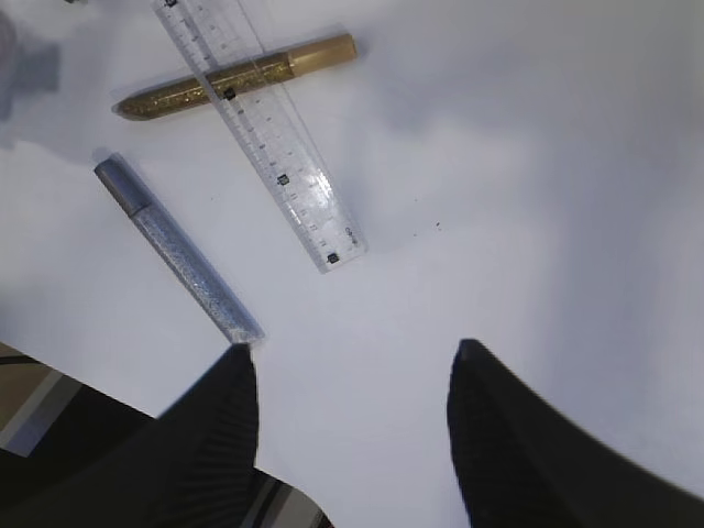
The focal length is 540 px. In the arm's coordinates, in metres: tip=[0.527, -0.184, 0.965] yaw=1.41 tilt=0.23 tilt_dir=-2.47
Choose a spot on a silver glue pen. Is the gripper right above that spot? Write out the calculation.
Silver glue pen: at (152, 220)
Going straight down, the gripper lands at: (398, 206)
Offset right in the picture ≈ -0.134 m
Offset up in the picture ≈ -0.012 m
Picture right, in the arm's axes = (cos(yaw), sin(yaw)) = (cos(1.41), sin(1.41)) = (0.160, 0.987)
Picture up, in the arm's axes = (-sin(yaw), cos(yaw)) = (-0.987, 0.160)
Move = offset right × picture right + offset up × picture up = -0.134 × (0.160, 0.987) + (-0.012) × (-0.987, 0.160) = (-0.010, -0.134) m
Target = tip + move = (0.527, -0.184) + (-0.010, -0.134) = (0.517, -0.318) m
Distance to move = √((-0.010)² + (-0.134)²) = 0.134 m
Lined up (within 0.02 m)? 0.134 ≥ 0.02, so no
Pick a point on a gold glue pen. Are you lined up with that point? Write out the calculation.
Gold glue pen: at (279, 66)
Going straight down, the gripper lands at: (398, 206)
Offset right in the picture ≈ -0.061 m
Offset up in the picture ≈ 0.069 m
Picture right, in the arm's axes = (cos(yaw), sin(yaw)) = (cos(1.41), sin(1.41)) = (0.160, 0.987)
Picture up, in the arm's axes = (-sin(yaw), cos(yaw)) = (-0.987, 0.160)
Move = offset right × picture right + offset up × picture up = -0.061 × (0.160, 0.987) + 0.069 × (-0.987, 0.160) = (-0.078, -0.049) m
Target = tip + move = (0.527, -0.184) + (-0.078, -0.049) = (0.449, -0.233) m
Distance to move = √((-0.078)² + (-0.049)²) = 0.092 m
Lined up (within 0.02 m)? 0.092 ≥ 0.02, so no
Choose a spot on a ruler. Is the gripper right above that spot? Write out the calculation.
Ruler: at (211, 32)
Going straight down, the gripper lands at: (398, 206)
Offset right in the picture ≈ -0.097 m
Offset up in the picture ≈ 0.086 m
Picture right, in the arm's axes = (cos(yaw), sin(yaw)) = (cos(1.41), sin(1.41)) = (0.160, 0.987)
Picture up, in the arm's axes = (-sin(yaw), cos(yaw)) = (-0.987, 0.160)
Move = offset right × picture right + offset up × picture up = -0.097 × (0.160, 0.987) + 0.086 × (-0.987, 0.160) = (-0.100, -0.082) m
Target = tip + move = (0.527, -0.184) + (-0.100, -0.082) = (0.427, -0.266) m
Distance to move = √((-0.100)² + (-0.082)²) = 0.129 m
Lined up (within 0.02 m)? 0.129 ≥ 0.02, so no
